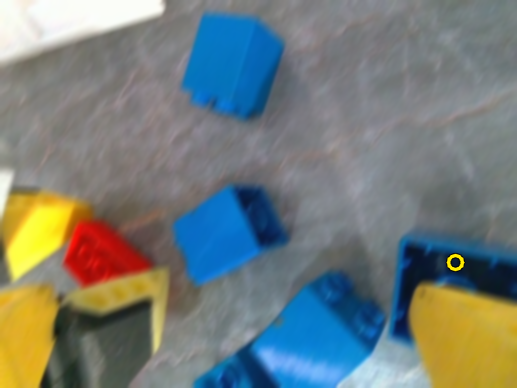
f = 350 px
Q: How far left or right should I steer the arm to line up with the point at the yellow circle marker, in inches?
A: right: 2.9 inches
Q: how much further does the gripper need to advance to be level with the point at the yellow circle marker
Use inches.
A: ~0.8 inches
